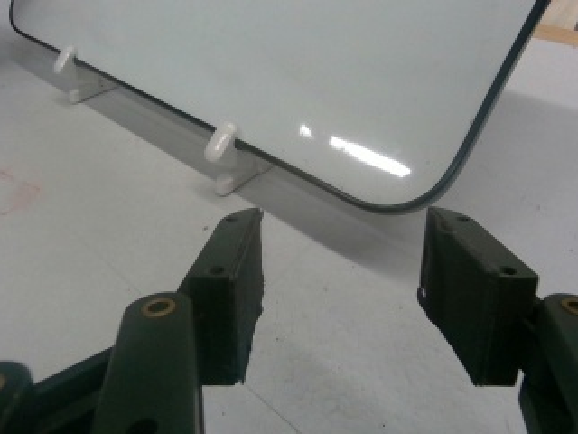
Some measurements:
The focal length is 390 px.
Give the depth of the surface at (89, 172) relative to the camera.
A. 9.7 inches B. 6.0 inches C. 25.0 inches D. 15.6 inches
A
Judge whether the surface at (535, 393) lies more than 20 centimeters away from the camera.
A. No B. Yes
A
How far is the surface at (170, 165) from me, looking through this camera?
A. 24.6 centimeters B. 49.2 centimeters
A
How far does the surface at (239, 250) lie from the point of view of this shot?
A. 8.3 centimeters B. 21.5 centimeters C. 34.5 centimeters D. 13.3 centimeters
A
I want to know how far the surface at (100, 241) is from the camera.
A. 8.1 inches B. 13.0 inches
A
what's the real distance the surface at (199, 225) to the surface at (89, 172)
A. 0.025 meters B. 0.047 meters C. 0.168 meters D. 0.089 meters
D
